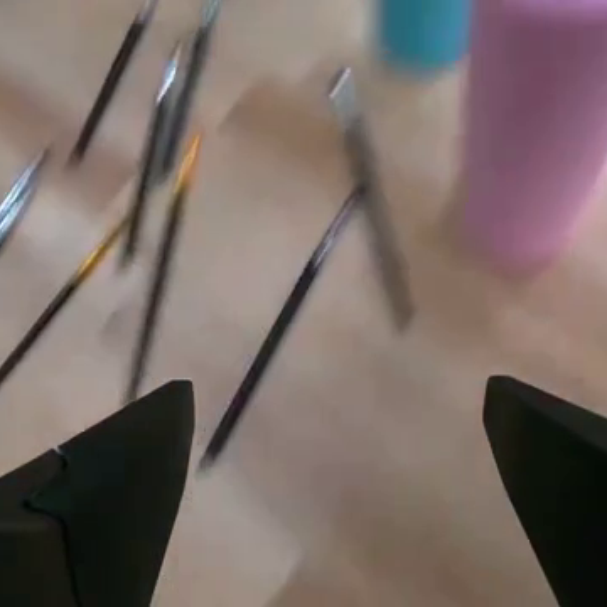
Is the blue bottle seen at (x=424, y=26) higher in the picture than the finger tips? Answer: Yes.
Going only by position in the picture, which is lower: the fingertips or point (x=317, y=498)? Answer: Point (x=317, y=498) is lower in the picture.
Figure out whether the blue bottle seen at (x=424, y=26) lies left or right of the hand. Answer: Right, no doubt.
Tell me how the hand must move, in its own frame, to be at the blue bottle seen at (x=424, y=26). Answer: Shift 1.9 inches right, 3.4 inches up and 7.1 inches forward.
